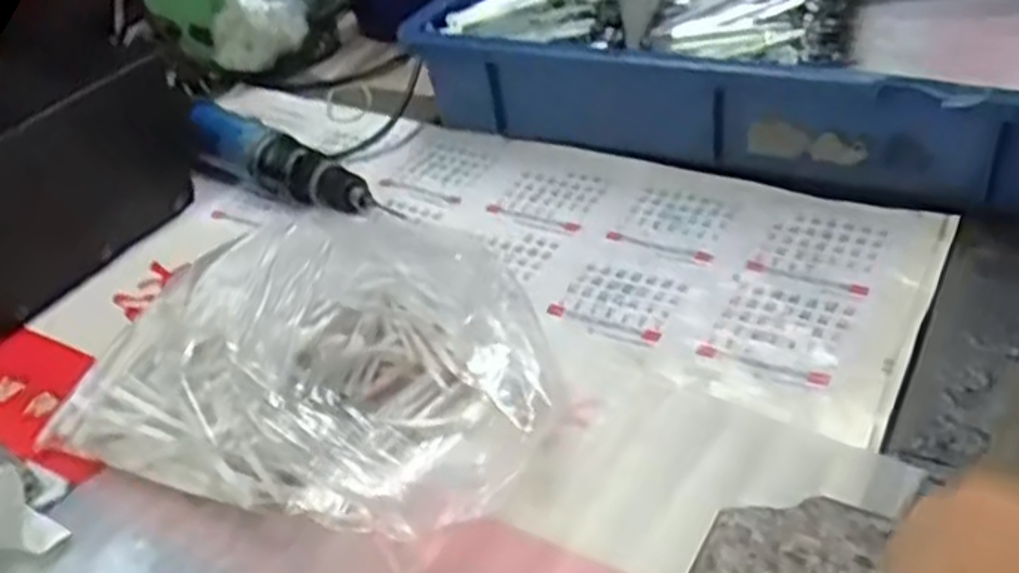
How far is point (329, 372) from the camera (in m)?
0.37
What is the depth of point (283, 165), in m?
0.57
